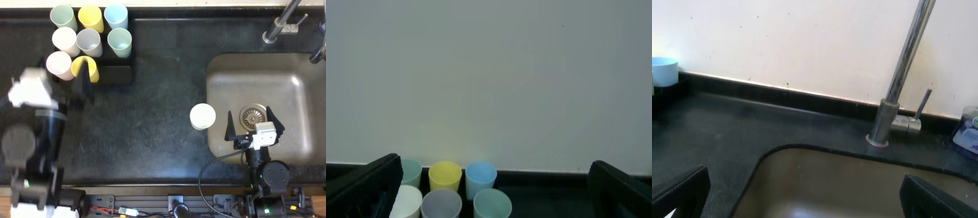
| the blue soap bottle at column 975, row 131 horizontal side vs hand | right |
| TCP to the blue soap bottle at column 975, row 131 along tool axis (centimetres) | 25.8 |
